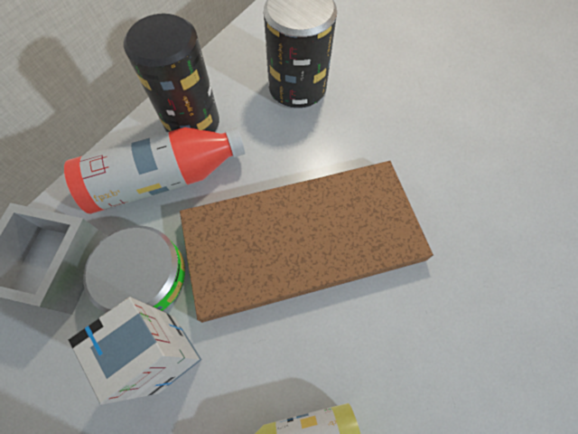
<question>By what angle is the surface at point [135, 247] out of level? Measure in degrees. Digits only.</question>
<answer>0</answer>
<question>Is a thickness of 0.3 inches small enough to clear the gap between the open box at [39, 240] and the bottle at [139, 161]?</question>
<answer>yes</answer>
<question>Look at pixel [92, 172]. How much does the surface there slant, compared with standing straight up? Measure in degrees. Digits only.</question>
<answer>75</answer>
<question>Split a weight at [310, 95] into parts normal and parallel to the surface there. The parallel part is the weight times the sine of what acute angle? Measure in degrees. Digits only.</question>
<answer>90</answer>
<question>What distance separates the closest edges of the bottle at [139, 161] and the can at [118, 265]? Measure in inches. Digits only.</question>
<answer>1.2</answer>
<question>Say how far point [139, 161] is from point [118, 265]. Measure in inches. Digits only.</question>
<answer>3.9</answer>
